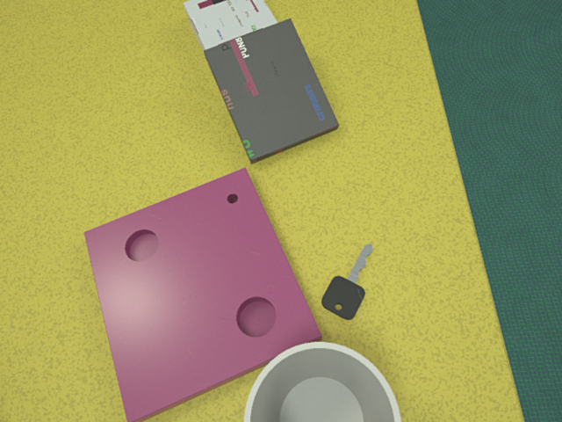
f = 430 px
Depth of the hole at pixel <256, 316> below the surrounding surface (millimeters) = 11 millimeters
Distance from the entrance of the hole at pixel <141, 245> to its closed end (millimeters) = 8 millimeters
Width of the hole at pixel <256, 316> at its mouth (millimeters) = 23 millimeters
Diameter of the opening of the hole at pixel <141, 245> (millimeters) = 22 millimeters
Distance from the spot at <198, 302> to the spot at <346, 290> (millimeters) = 88 millimeters
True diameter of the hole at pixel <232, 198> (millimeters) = 7 millimeters
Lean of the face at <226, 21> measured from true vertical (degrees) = 90°
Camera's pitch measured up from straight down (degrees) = 26°
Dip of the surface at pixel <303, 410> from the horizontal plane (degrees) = 0°
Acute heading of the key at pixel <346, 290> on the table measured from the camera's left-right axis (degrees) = 60°
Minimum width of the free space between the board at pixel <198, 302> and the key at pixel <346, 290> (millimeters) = 9 millimeters
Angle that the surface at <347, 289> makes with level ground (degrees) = 0°
